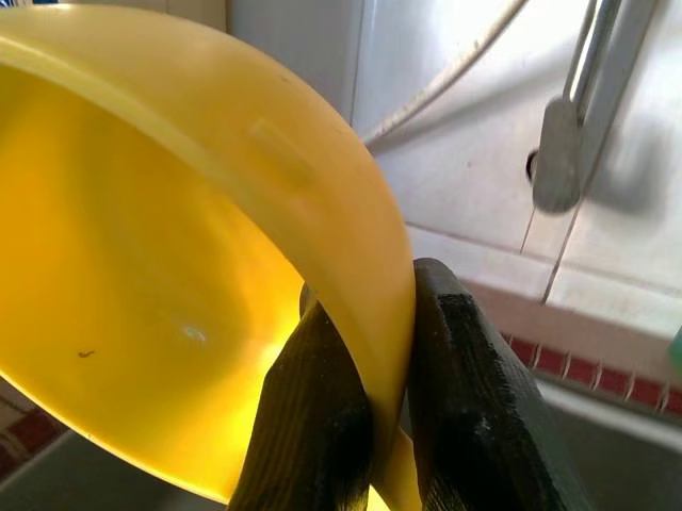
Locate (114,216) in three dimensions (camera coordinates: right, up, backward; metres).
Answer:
(-0.067, 0.009, -0.125)

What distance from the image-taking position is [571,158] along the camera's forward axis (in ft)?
0.82

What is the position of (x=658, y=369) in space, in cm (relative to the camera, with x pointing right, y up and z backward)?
(21.9, -8.4, -29.4)

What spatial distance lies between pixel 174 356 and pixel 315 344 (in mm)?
92

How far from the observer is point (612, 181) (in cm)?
30.6

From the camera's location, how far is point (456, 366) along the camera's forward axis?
0.06 meters

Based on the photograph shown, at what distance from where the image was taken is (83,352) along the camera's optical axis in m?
0.12

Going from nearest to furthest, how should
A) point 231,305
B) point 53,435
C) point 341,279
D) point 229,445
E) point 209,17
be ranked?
point 341,279, point 229,445, point 231,305, point 53,435, point 209,17

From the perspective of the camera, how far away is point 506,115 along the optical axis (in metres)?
0.32

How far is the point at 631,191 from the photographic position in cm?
30.4

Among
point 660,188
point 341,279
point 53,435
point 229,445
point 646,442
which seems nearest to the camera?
point 341,279

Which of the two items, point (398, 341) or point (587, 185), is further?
point (587, 185)

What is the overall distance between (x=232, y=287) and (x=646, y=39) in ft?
0.98

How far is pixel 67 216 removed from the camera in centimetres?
11.6

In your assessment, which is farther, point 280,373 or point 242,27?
point 242,27

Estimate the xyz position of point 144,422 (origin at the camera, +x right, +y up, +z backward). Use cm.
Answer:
(-5.6, -4.9, -12.1)

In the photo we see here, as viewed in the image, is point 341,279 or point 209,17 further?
point 209,17

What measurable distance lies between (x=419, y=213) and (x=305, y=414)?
1.081 ft

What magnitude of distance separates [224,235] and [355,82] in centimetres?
26.0

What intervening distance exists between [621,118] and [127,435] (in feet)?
1.09

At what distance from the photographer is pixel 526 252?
0.35 meters

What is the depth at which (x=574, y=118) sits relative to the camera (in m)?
0.25
